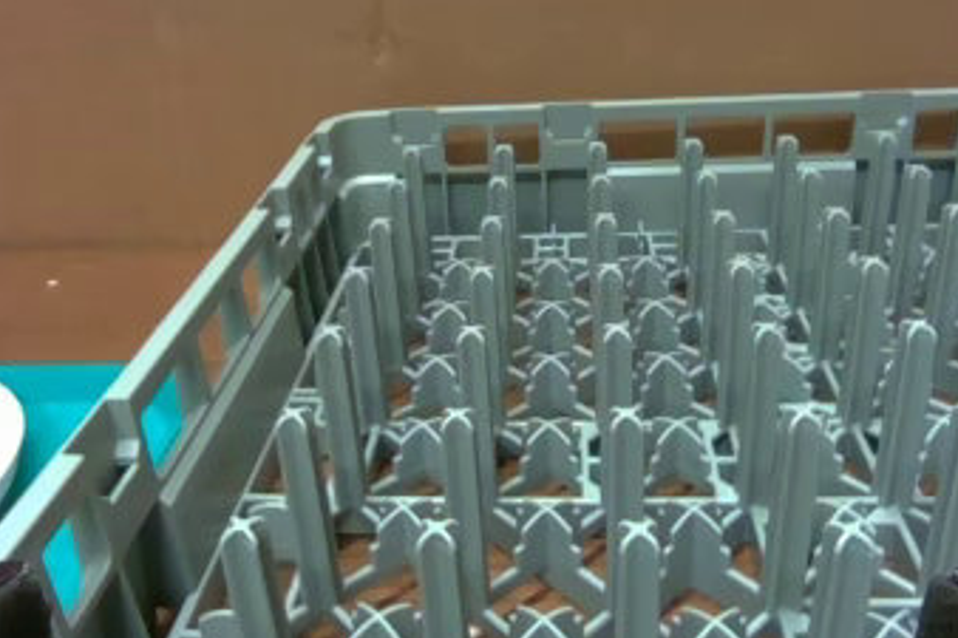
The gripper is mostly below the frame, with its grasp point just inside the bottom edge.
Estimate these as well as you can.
The horizontal offset in the image from the tool tip to the grey dish rack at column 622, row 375 is 61mm right.
Projected onto the approach axis, the distance from the fingertips to the grey dish rack comes to 293mm.
